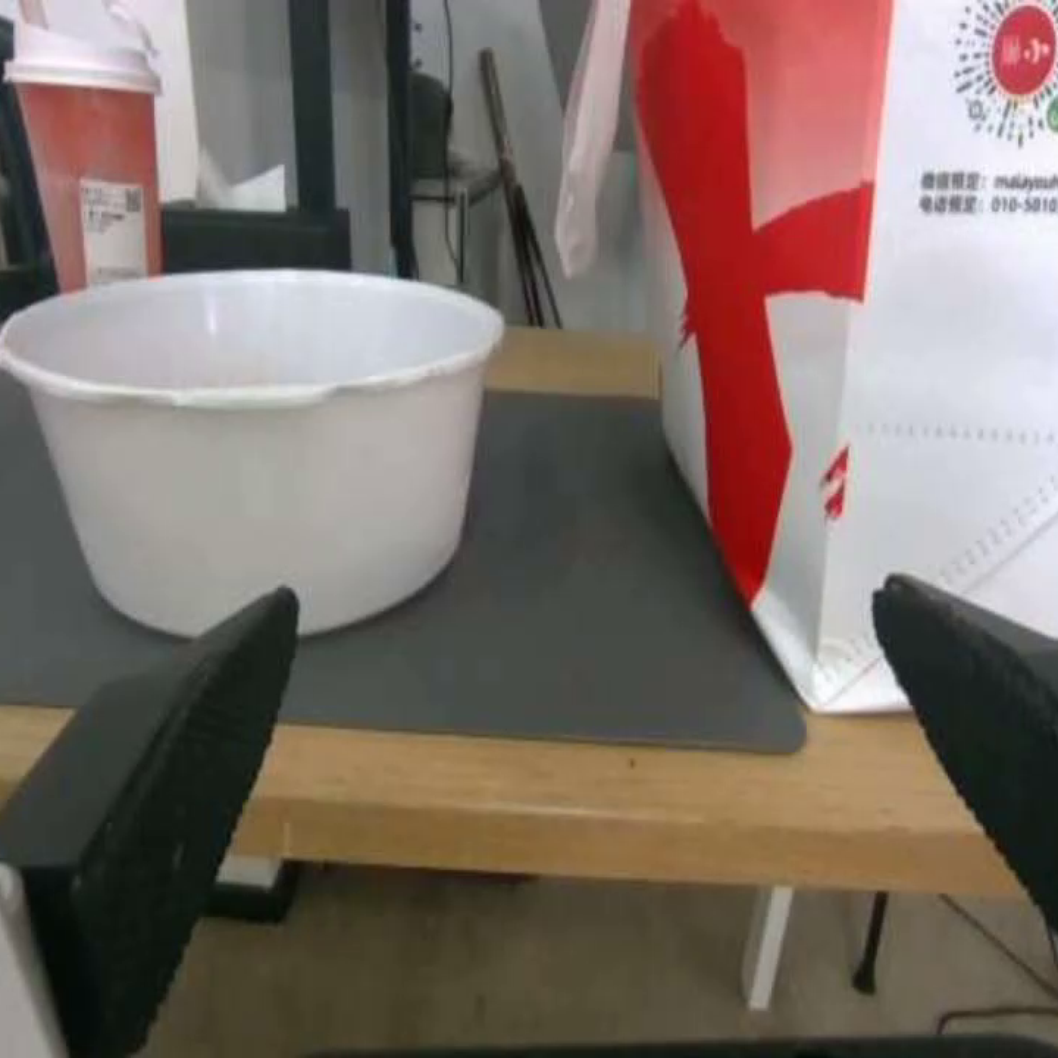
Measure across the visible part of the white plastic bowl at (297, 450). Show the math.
Physical span ≈ 17.1 cm
Edges: (51, 457), (473, 446)
Span in the image = √((473 - 51)² + (457 - 446)²) = 422 px
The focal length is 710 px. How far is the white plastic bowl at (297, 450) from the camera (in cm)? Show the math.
Distance from the camera = focal length × physical span / span in the image = 710 × 17.1 / 422 = 28.8 cm
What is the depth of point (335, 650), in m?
0.299
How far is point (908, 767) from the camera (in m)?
0.244
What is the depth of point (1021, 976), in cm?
123.5
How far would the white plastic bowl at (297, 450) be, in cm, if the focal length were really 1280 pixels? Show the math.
Distance from the camera = focal length × physical span / span in the image = 1280 × 17.1 / 422 = 51.9 cm
